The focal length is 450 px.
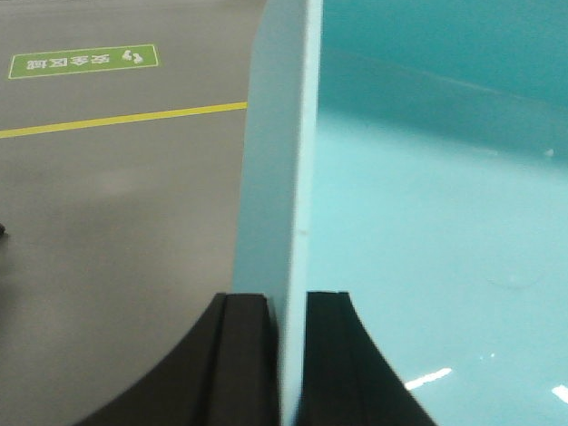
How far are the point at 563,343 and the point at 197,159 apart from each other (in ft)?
6.035

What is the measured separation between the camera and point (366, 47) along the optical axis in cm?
24.7

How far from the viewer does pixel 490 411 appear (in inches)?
8.53

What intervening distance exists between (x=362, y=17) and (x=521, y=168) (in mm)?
120

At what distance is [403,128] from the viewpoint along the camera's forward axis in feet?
0.746

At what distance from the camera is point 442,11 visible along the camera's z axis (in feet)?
0.779

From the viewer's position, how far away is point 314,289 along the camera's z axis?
0.224 m

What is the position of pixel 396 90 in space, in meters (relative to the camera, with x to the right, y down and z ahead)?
(0.061, -0.068, 0.246)

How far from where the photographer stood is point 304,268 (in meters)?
0.106

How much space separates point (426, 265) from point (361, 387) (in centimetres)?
15.3

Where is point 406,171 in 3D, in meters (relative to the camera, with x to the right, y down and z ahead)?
(0.061, -0.021, 0.224)

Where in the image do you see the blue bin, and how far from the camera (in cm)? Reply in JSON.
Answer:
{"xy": [429, 223], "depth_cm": 22.8}

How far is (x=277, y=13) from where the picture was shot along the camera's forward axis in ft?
0.625

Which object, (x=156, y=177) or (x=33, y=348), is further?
(x=156, y=177)

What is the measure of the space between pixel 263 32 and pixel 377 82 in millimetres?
68

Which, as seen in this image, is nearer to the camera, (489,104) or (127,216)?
(489,104)

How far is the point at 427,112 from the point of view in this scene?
23.7 cm

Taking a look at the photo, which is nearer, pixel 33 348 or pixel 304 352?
pixel 304 352
